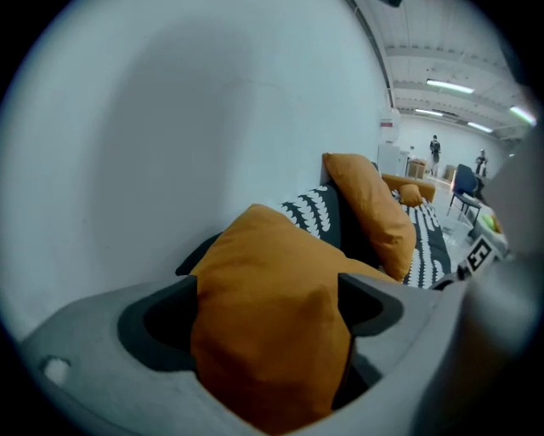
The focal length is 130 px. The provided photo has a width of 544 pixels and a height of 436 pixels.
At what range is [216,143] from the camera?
18.8 centimetres

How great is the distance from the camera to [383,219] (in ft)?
1.10

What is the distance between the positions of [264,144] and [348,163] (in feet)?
1.03

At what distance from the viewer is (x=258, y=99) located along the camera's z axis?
0.672ft

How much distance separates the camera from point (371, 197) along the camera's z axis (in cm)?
35.6

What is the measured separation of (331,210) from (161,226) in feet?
1.41

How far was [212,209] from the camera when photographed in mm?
217

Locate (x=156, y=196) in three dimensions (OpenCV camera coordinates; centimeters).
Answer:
(-17.2, -2.9, 15.1)

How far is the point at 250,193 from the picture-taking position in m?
0.26

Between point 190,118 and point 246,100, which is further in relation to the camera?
point 246,100

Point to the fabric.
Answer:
(272,315)

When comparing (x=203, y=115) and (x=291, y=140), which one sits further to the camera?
(x=291, y=140)

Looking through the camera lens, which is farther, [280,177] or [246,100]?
[280,177]

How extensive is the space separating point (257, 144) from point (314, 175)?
23.8 centimetres

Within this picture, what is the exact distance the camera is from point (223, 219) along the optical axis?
0.778ft

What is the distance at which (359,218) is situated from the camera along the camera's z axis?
0.39 meters

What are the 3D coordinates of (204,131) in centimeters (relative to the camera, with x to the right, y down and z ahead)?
(-10.9, -13.4, 16.9)

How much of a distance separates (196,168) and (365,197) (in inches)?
18.04
